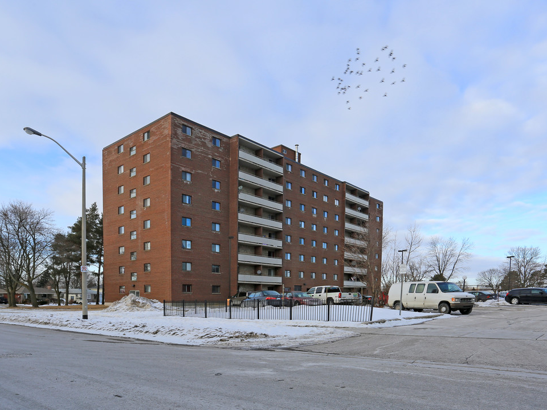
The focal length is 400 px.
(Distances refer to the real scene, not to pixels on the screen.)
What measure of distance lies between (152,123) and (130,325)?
3177 cm

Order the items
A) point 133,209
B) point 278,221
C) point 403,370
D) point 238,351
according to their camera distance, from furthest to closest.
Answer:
point 278,221, point 133,209, point 238,351, point 403,370

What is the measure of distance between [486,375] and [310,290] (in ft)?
115

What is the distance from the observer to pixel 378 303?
3238cm

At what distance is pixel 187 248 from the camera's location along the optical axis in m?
43.2

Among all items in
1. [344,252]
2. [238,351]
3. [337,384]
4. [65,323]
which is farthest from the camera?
[344,252]

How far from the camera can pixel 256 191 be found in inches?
2148

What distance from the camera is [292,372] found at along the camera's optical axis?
7.49 metres

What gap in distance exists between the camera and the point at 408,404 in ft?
17.0

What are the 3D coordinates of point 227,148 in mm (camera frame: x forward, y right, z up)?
(50156, -5770, 7042)

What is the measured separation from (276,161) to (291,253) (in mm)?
13719

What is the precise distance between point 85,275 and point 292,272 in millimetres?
39914

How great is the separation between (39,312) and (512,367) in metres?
32.4

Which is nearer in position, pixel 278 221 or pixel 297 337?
pixel 297 337

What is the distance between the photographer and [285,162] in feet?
195

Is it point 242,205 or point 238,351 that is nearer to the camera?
point 238,351

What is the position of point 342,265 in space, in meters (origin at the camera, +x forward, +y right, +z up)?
(71.06, 12.18, -10.58)

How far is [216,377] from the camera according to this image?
6973 mm

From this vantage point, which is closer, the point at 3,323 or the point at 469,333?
the point at 469,333

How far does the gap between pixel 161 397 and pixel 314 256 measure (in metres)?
59.2

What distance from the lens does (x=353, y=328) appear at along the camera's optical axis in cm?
1631

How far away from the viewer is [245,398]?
546 cm

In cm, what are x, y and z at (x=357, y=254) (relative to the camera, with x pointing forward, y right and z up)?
(5259, 1094, -649)
